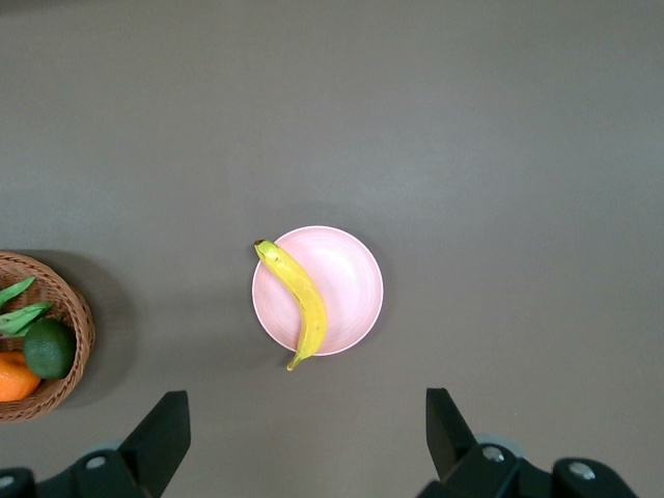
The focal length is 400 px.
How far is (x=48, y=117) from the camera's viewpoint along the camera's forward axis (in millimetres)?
608

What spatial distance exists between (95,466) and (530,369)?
0.668 meters

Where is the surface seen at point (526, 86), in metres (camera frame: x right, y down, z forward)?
(0.294, -0.252, 0.611)

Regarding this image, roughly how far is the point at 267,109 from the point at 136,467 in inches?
22.50

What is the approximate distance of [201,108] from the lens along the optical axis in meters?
0.609

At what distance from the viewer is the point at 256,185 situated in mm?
617

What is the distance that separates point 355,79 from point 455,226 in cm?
27.3

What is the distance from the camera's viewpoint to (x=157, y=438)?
0.398 feet

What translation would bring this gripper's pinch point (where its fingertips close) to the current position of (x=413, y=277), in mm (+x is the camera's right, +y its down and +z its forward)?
(134, -18, 464)

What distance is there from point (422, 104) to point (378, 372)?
1.390 feet

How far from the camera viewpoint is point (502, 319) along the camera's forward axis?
2.075ft

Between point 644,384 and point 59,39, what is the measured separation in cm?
106.1

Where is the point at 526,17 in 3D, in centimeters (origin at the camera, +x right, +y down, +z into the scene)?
(29.2, -35.5, 60.5)

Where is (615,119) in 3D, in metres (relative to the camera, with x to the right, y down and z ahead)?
(0.435, -0.202, 0.615)

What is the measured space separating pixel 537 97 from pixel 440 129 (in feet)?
0.520

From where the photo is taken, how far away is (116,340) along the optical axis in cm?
63.0

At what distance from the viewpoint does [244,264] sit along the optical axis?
625mm

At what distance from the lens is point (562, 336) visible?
0.635 meters

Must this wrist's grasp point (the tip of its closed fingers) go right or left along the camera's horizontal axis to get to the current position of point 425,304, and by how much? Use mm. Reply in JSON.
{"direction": "right", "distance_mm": 154}

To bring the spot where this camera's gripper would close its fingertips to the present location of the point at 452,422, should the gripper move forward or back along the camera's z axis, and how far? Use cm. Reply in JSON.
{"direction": "back", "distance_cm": 4.3}

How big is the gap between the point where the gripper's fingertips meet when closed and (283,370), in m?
0.494

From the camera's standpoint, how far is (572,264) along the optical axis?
628 millimetres
